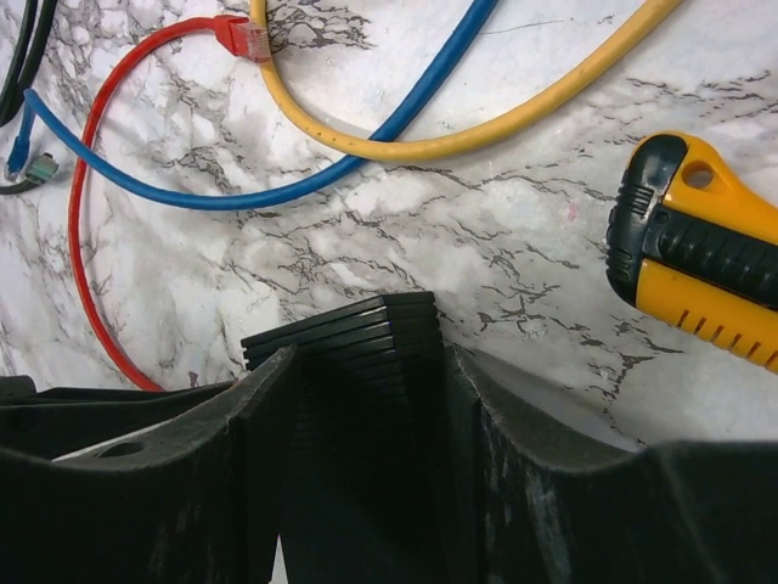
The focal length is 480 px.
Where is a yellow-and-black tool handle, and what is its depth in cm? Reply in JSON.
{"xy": [693, 237], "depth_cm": 9.8}
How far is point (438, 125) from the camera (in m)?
0.155
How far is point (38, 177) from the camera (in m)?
0.299
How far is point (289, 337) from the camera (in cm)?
15.4
